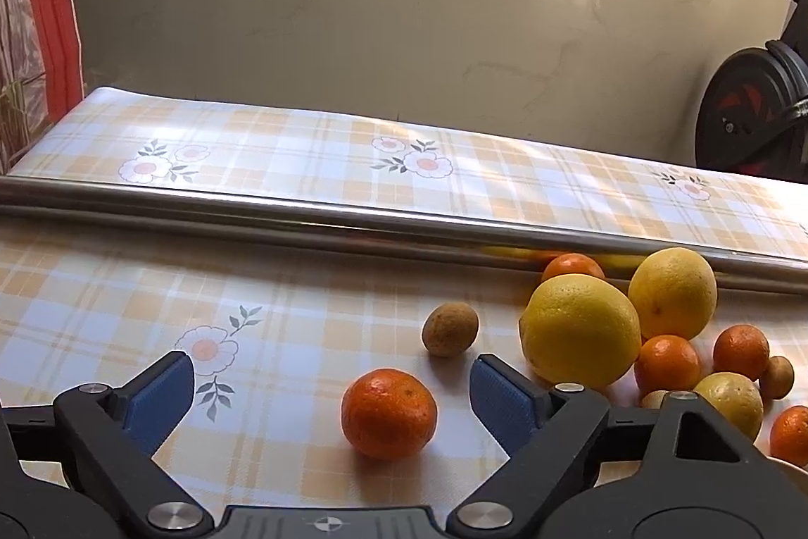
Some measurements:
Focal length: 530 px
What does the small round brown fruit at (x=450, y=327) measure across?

Approximately 3 cm.

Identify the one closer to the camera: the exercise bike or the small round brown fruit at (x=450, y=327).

The small round brown fruit.

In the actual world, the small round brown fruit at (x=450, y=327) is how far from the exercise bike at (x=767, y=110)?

Approximately 127 cm.

